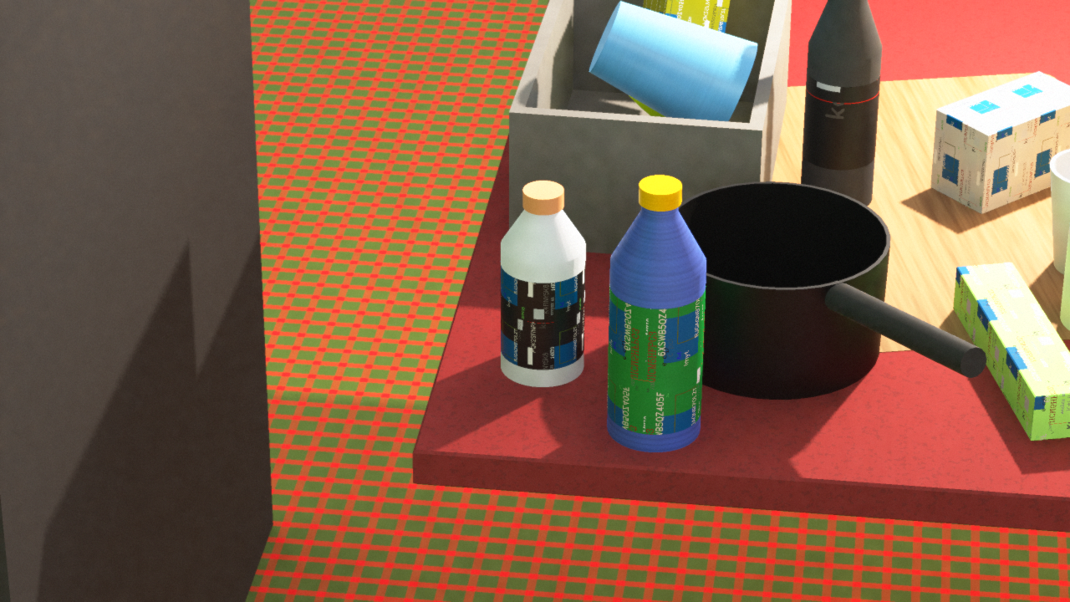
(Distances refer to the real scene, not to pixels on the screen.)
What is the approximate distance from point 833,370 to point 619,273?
0.697 feet

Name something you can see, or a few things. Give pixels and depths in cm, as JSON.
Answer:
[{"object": "cup", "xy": [673, 63], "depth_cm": 241.8}, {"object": "bottle", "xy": [542, 292], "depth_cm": 223.8}]

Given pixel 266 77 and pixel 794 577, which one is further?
pixel 266 77

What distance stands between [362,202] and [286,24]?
57.1 centimetres

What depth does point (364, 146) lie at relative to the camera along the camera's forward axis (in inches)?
162.17

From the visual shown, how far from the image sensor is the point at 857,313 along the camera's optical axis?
2189 mm

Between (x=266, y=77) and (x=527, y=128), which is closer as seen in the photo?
(x=527, y=128)

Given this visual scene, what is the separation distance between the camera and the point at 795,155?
2611mm

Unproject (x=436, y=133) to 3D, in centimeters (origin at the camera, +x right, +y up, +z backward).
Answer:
(-13.3, 22.8, -415.5)

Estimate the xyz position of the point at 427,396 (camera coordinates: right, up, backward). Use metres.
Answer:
(-0.125, -0.111, -3.561)

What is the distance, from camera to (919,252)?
246.2cm

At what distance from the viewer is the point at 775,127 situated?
2556 mm

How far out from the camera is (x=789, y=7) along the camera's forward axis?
2.63m

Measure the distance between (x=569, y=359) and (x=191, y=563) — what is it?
0.77m

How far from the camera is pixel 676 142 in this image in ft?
7.87

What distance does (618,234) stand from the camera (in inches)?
96.35

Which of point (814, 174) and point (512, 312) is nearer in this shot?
point (512, 312)

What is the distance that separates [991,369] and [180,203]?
0.83 meters
